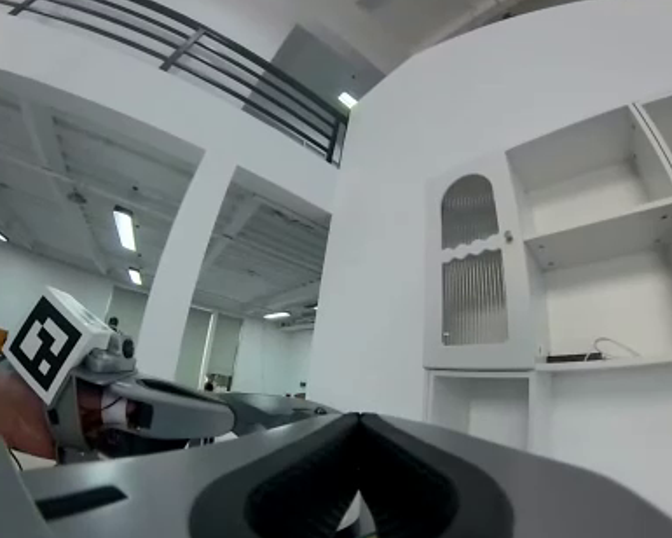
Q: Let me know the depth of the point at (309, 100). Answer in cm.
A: Approximately 248.7 cm.
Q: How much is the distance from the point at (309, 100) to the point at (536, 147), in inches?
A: Somewhere around 96.1 in.
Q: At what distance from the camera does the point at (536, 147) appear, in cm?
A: 64.8 cm, roughly.
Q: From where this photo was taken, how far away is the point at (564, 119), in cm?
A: It's roughly 75.3 cm from the lens.
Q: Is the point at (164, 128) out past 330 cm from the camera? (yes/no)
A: no
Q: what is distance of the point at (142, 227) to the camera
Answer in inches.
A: Somewhere near 119.2 in.
